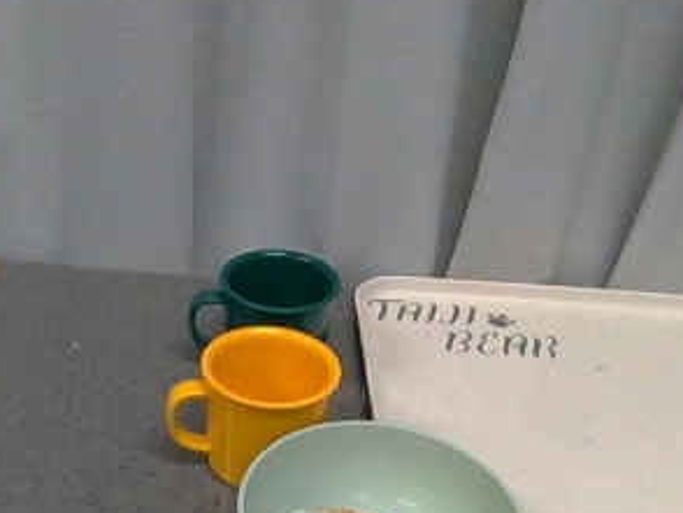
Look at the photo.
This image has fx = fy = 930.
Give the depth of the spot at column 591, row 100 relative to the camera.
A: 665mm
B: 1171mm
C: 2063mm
A
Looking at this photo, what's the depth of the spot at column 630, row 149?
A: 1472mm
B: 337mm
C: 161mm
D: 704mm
D
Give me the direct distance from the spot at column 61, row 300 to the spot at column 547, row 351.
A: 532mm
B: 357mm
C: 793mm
B
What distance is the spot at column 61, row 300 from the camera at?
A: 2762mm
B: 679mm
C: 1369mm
B
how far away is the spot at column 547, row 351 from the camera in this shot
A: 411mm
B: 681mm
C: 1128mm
B
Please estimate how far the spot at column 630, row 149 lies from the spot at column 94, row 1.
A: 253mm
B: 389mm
B
